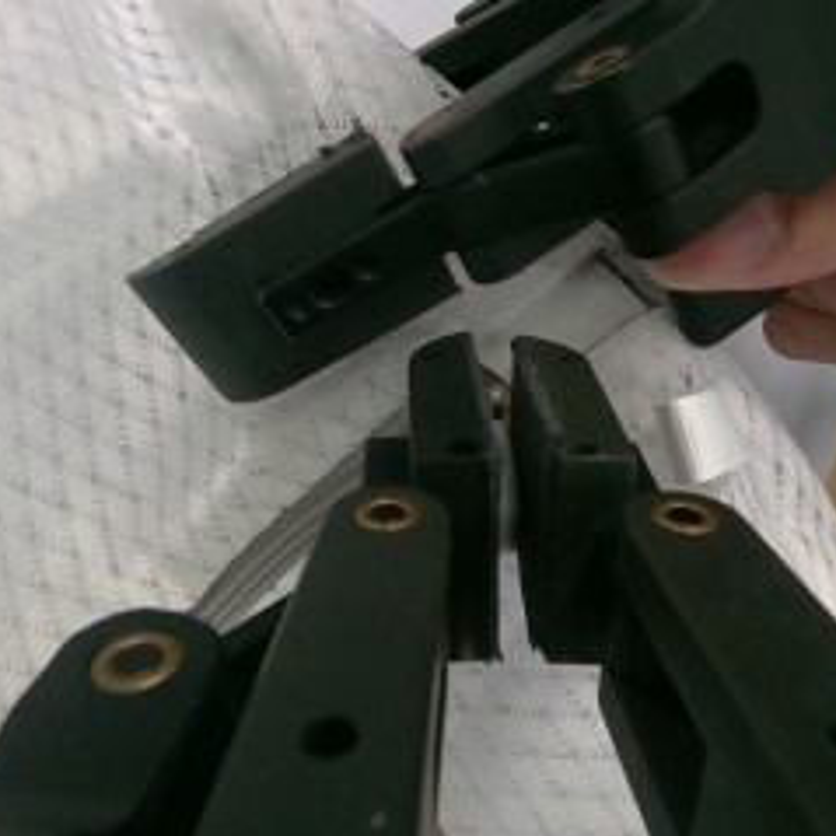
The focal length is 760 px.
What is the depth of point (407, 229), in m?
0.11
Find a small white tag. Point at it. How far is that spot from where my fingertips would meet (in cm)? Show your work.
Where the fingertips would meet: pixel (508, 433), depth: about 11.2 cm
Small white tag: pixel (704, 428), depth: about 14.0 cm
Forward = object depth - fingertip depth = 14.0 - 11.2 = 2.8 cm
Right of the fingertips: about 3.9 cm
Down from the fingertips: about 0.0 cm
Total distance = sqrt(forward^2 + right^2 + down^2) = sqrt(2.8^2 + 3.9^2 + 0.0^2) = 4.8 cm
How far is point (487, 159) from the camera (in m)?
0.11
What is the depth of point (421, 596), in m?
0.07
